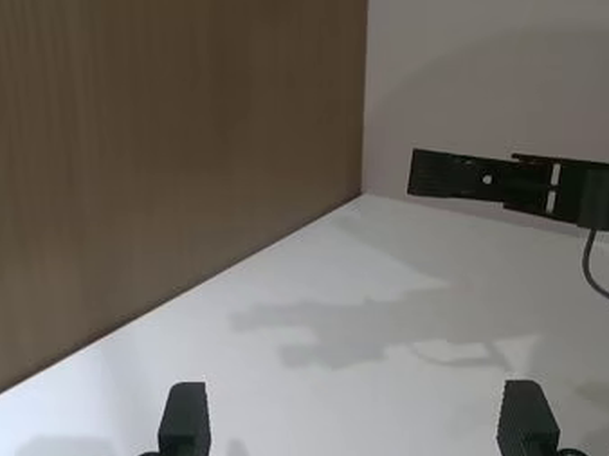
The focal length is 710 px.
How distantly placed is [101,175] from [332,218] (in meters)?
0.358

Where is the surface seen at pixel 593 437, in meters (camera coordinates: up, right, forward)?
(-0.142, 0.196, 0.467)

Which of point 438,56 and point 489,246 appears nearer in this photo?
point 489,246

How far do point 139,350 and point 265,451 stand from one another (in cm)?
16.7

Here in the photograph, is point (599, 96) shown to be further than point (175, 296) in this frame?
Yes

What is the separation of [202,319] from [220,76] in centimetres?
22.3

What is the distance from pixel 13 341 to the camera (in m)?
0.525

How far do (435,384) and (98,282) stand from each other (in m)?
0.283

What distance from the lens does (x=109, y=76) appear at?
1.808 feet

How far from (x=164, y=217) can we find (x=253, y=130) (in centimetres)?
14.3

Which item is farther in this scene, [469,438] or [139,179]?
[139,179]

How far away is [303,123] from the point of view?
0.798m

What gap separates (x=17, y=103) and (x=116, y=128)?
0.093 meters

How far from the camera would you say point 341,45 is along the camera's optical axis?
0.831 m

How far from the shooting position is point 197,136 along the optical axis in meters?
0.653

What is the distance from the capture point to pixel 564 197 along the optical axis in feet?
0.914

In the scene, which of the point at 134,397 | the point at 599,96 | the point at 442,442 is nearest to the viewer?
the point at 442,442

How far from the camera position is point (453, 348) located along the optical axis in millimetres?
577

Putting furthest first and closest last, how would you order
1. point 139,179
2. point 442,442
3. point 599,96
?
point 599,96 → point 139,179 → point 442,442

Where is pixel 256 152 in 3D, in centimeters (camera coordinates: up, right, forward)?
(7.7, -4.9, 73.7)

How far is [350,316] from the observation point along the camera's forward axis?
24.80 inches

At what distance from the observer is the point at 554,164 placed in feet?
0.942

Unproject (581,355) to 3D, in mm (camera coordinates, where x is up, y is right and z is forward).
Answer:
(-104, 224, 562)
